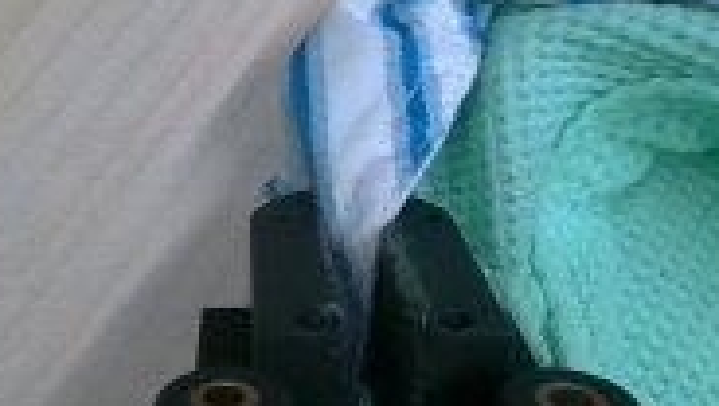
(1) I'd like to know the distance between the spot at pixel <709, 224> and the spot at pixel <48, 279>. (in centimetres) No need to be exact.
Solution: 9 cm
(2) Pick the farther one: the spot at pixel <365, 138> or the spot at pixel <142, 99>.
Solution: the spot at pixel <142, 99>
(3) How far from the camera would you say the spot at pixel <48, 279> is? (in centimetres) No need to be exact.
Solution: 11 cm
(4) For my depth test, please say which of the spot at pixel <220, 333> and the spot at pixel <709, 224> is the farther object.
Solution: the spot at pixel <709, 224>
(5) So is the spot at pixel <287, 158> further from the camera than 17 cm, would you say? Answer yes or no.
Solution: no
